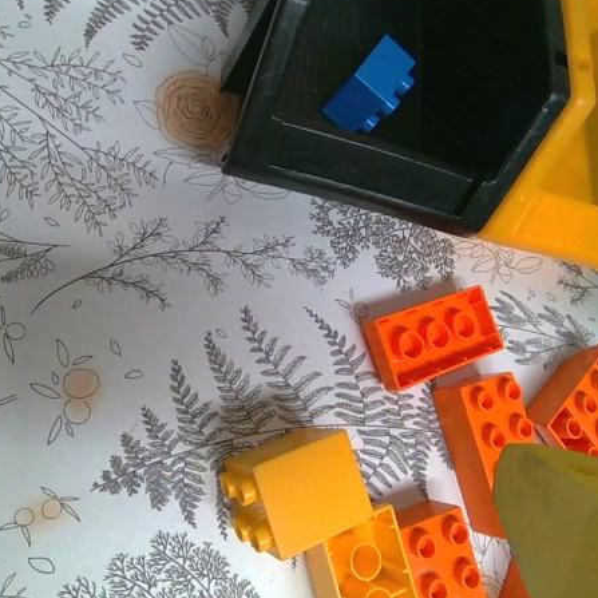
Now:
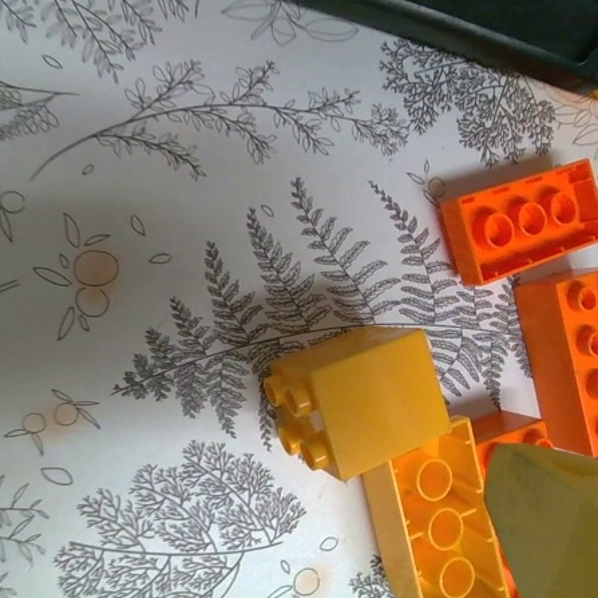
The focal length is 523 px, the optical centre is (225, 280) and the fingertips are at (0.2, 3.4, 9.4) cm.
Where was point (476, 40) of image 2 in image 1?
[378, 202]
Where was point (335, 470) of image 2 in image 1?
[276, 551]
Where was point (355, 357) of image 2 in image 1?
[291, 452]
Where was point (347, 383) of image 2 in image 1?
[284, 474]
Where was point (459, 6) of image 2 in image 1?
[361, 179]
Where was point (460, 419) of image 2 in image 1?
[385, 506]
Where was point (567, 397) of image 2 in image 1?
[481, 486]
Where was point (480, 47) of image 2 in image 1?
[383, 206]
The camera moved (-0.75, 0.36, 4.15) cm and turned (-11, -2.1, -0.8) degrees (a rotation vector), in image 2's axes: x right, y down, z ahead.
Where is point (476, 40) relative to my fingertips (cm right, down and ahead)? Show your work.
Same point in image 1: (378, 202)
Lens distortion: small
Corrected for the turn = (378, 202) rotated by (11, 2.1, 0.8) degrees = (409, 96)
Parallax in x = 409 - 476 = -67 px
Pixels from centre = 409 - 225 = 184 px
Depth = (focal length * move right - pixels from centre * move ahead) / parallax = (523 * (-0.75) - 184 * 4.15) / (-67) = (-392.25 - 763.6) / (-67) = -1155.85 / (-67) = 17.3 cm
Right of the camera = (x - centre x) * depth / focal length = (476 - 225) * 17.3 / 523 = 8.3 cm
Down from the camera = (y - centre y) * depth / focal length = (40 - 280) * 17.3 / 523 = -7.9 cm
Offset = (right, down, depth) - fingertips = (8.3, -7.9, 17.3) - (0.2, 3.4, 9.4) = (8.1, -11.3, 7.9) cm
Between the fingers? no
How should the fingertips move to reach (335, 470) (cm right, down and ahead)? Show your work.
Same point in image 1: (276, 551)
Lens distortion: small
Corrected for the turn = (276, 551) rotated by (11, 2.1, 0.8) degrees = (288, 435)
Parallax in x = 288 - 335 = -47 px
Pixels from centre = 288 - 225 = 63 px
Depth = (focal length * move right - pixels from centre * move ahead) / parallax = (523 * (-0.75) - 63 * 4.15) / (-47) = (-392.25 - 261.45) / (-47) = -653.7 / (-47) = 13.9 cm
Right of the camera = (x - centre x) * depth / focal length = (335 - 225) * 13.9 / 523 = 2.9 cm
Down from the camera = (y - centre y) * depth / focal length = (470 - 280) * 13.9 / 523 = 5.0 cm
Offset = (right, down, depth) - fingertips = (2.9, 5.0, 13.9) - (0.2, 3.4, 9.4) = (2.7, 1.6, 4.5) cm
Between the fingers? no
